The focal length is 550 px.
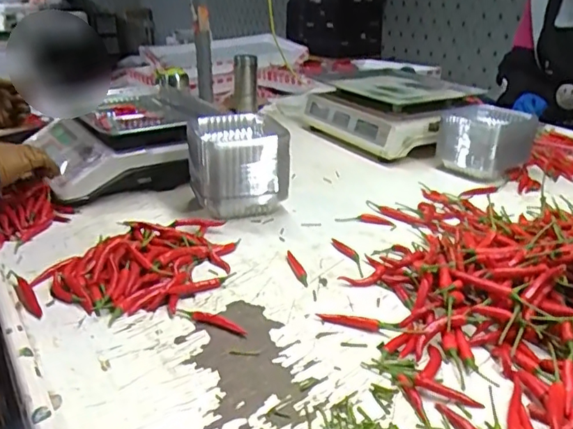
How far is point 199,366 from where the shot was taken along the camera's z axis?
20.55 inches

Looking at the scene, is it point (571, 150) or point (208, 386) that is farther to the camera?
point (571, 150)

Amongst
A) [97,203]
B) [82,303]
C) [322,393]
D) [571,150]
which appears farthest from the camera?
[571,150]

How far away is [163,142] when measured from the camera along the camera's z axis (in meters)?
0.931

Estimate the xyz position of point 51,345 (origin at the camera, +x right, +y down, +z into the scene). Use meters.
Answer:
(-0.238, 0.133, 0.552)

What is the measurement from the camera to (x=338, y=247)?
0.756 meters

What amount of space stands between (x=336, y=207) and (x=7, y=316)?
51.4 cm

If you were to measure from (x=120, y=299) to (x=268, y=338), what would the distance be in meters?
0.177

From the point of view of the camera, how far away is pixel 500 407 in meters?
0.475

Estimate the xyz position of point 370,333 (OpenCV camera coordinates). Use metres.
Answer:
(0.088, 0.125, 0.573)

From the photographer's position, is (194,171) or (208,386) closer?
(208,386)

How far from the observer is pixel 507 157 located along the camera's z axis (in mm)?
1027

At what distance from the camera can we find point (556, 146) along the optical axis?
1185mm

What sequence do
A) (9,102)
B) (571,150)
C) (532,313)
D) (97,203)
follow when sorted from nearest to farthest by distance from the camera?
(532,313)
(97,203)
(9,102)
(571,150)

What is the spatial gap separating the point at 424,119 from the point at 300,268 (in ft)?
1.870

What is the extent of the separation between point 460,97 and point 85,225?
84.3cm

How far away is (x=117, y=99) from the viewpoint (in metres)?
1.114

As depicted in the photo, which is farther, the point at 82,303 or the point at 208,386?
the point at 82,303

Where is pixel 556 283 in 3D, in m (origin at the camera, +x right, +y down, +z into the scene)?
(0.283, 0.072, 0.571)

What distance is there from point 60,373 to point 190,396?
129mm

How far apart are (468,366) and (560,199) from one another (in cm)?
30.2

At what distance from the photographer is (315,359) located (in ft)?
1.752

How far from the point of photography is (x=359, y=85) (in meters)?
1.343
